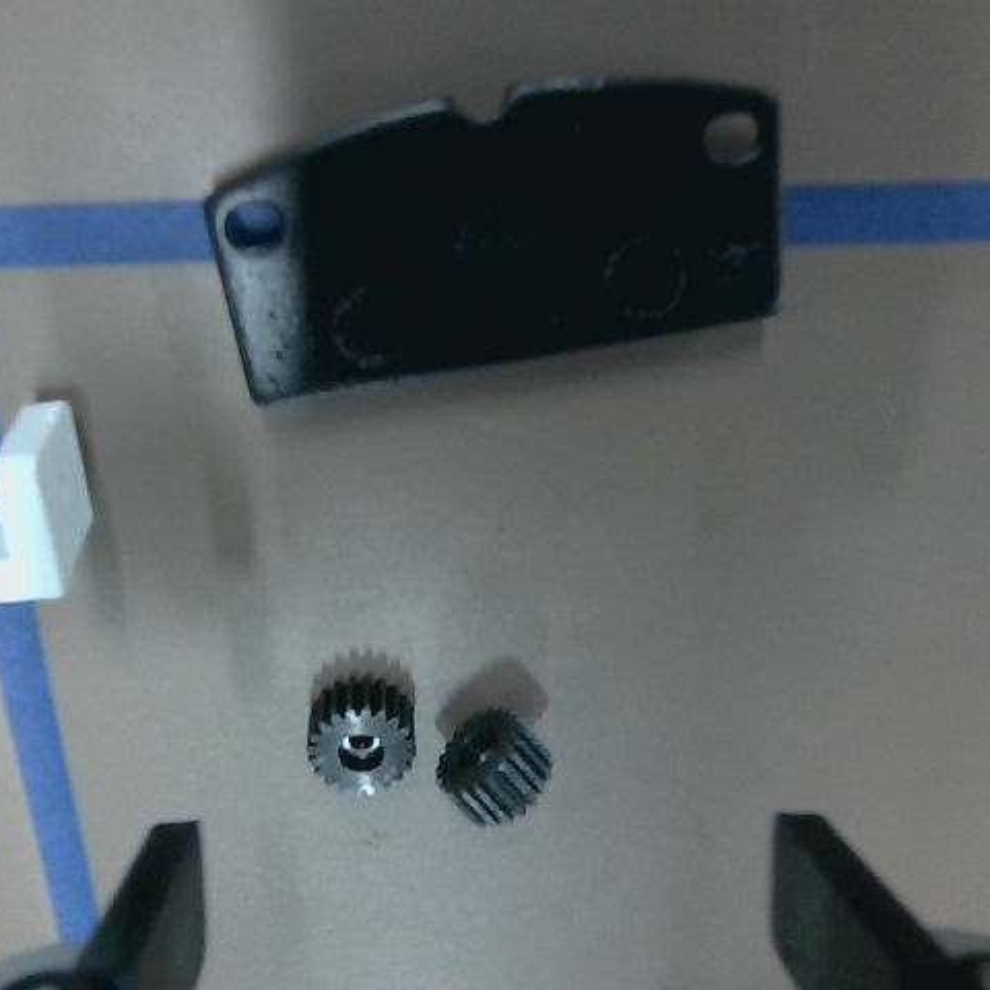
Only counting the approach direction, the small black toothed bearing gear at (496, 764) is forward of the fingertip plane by 31 mm.
